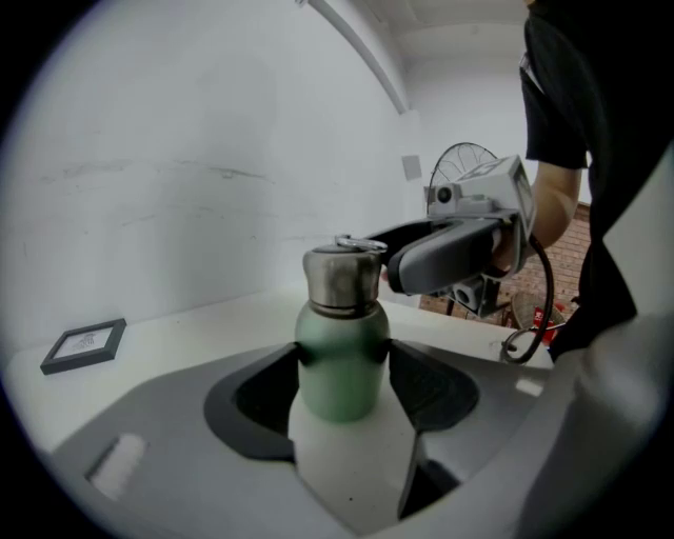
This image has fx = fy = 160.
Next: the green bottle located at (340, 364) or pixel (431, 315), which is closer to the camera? The green bottle located at (340, 364)
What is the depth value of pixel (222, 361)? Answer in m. Approximately 0.055 m
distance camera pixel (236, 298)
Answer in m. Approximately 0.332 m
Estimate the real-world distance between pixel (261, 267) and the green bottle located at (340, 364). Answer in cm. Approximately 36.6 cm
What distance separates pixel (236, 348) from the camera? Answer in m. Approximately 0.184 m
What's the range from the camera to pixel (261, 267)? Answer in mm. Approximately 380 mm
